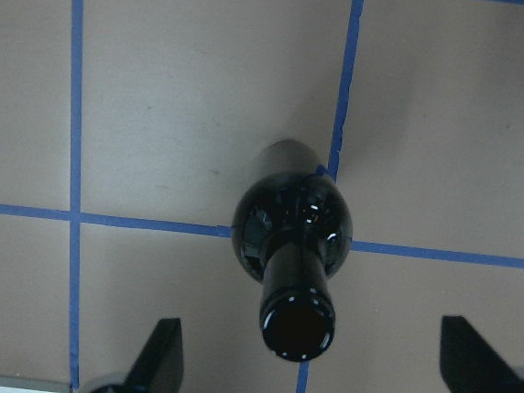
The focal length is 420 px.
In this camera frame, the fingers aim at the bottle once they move up.
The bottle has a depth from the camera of 218 millimeters.
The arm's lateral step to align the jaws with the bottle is 4 millimeters left.
